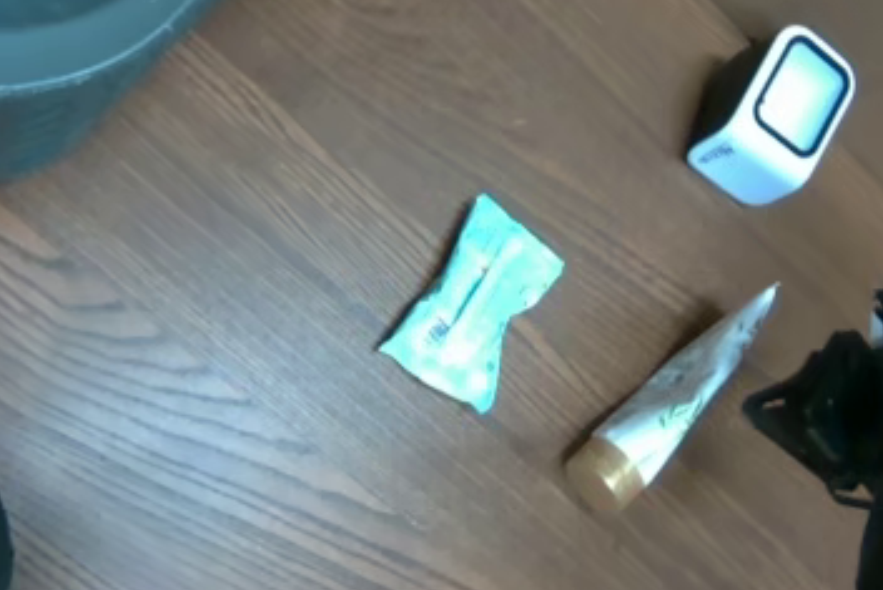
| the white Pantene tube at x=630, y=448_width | 45 mm |
